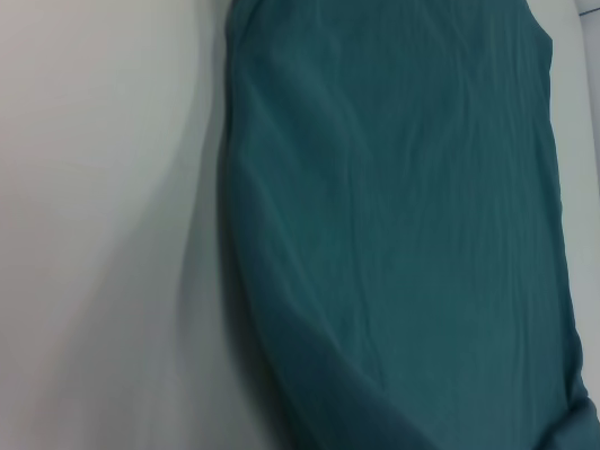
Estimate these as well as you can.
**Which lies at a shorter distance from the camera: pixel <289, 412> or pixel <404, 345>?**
pixel <289, 412>

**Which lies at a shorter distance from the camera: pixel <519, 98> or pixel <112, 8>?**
pixel <112, 8>

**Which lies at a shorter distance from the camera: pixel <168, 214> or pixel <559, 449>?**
pixel <168, 214>

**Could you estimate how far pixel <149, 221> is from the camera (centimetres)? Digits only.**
19.6

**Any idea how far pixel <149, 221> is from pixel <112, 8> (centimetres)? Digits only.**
6.2

